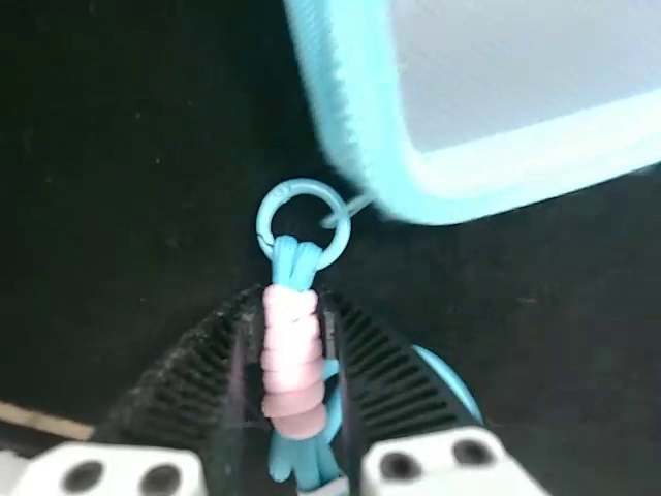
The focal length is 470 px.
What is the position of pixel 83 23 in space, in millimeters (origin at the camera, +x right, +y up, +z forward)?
(-54, 49, 106)

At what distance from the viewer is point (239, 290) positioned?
133mm

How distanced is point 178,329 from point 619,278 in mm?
134

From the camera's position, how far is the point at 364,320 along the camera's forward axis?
11.7cm

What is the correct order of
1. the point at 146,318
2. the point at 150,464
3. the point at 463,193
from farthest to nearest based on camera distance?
the point at 146,318 > the point at 463,193 > the point at 150,464

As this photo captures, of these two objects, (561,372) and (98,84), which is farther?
(561,372)

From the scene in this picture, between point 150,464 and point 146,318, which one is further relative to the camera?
point 146,318

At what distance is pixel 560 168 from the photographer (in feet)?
0.36

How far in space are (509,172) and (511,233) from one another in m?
0.03

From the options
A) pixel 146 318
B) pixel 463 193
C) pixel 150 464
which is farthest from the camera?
pixel 146 318

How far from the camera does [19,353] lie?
13.2 cm

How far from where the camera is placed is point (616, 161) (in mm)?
112

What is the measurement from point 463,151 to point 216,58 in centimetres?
6.6

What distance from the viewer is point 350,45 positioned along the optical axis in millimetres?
88

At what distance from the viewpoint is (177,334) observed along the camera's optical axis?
135mm

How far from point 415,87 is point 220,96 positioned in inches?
1.95

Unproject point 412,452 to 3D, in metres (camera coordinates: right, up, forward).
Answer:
(0.015, -0.035, 0.078)

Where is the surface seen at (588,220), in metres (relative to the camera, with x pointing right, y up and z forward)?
(0.077, 0.006, 0.138)

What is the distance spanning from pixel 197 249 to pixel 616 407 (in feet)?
0.49

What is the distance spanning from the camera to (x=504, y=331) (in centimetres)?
14.7

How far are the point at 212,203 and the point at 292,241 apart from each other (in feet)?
0.08

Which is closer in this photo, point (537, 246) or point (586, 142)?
point (586, 142)

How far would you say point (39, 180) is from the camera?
0.382 ft
